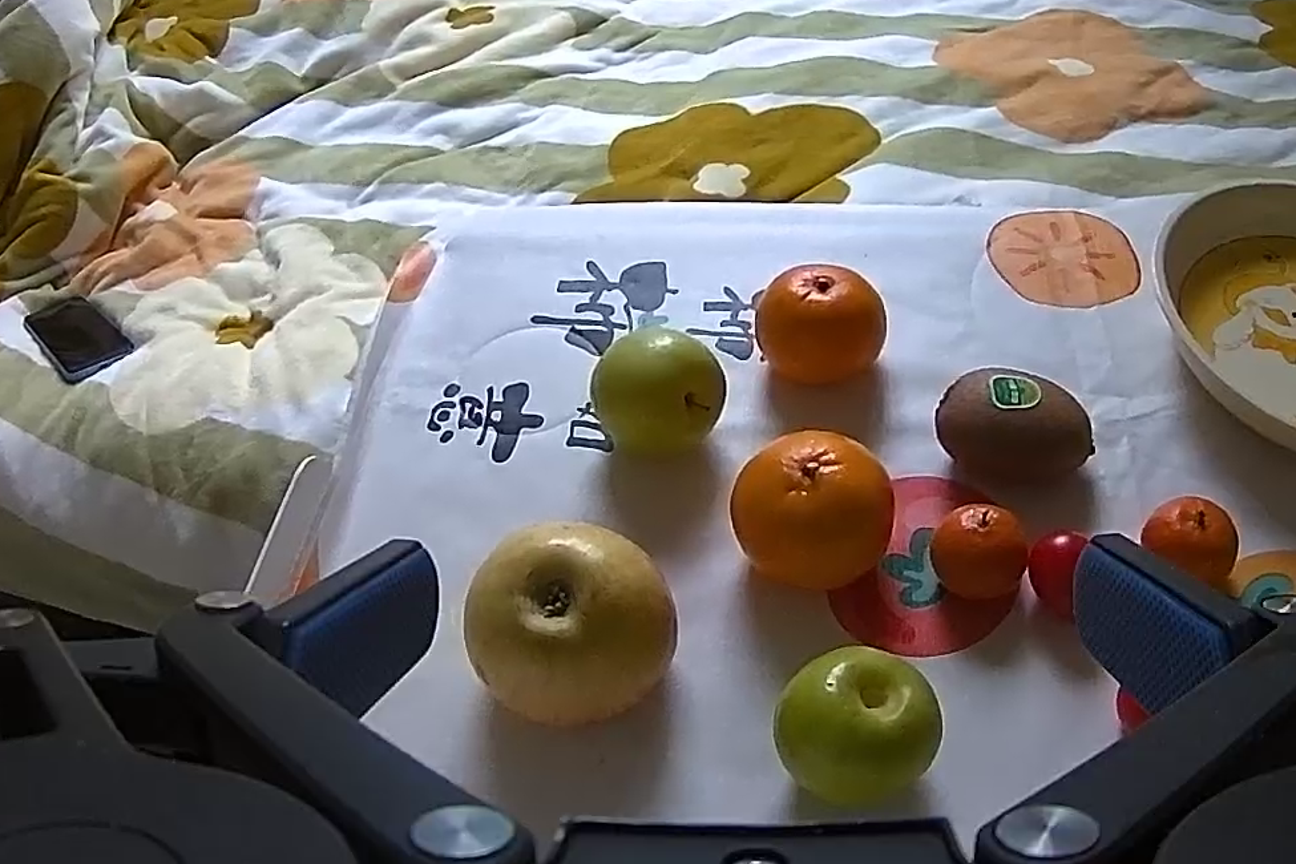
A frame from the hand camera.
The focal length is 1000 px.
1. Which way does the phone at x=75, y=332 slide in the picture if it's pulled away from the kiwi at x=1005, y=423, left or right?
left
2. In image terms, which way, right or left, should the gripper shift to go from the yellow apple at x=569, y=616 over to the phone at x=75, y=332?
left
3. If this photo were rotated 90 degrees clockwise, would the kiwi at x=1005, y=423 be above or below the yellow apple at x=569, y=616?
below
